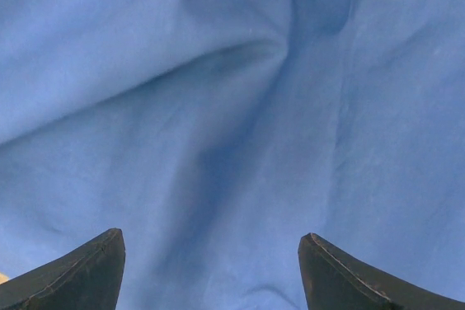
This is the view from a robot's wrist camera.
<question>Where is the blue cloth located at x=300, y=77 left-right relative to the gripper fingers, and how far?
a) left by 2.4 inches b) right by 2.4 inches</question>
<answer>b) right by 2.4 inches</answer>
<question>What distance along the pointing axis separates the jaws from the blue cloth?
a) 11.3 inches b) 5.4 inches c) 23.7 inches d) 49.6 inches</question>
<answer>b) 5.4 inches</answer>
